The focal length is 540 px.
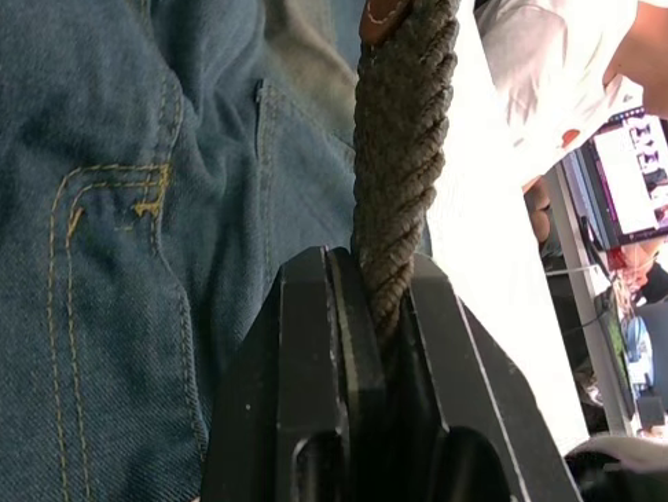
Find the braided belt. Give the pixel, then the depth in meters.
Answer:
(402,142), 0.070 meters

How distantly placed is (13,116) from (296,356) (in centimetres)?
13.0

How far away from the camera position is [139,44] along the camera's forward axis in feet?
0.623

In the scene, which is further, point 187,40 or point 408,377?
point 187,40

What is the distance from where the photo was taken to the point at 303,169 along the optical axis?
253 millimetres

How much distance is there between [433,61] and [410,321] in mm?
33

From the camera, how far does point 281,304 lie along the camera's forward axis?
0.223ft

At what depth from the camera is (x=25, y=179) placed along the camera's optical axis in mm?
149

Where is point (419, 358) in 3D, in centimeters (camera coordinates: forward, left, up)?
(6.3, -1.0, -1.2)

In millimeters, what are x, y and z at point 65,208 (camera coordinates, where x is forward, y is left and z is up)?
(156, 78, 12)

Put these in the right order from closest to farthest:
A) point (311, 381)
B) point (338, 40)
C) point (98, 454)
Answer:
point (311, 381) → point (98, 454) → point (338, 40)

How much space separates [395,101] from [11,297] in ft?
0.391

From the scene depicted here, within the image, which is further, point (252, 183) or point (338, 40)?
point (338, 40)

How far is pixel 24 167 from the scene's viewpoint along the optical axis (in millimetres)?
150

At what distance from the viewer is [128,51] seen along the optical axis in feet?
0.606

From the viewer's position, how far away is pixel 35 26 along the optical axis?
0.151m

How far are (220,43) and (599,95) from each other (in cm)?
89.0

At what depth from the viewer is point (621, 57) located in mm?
925
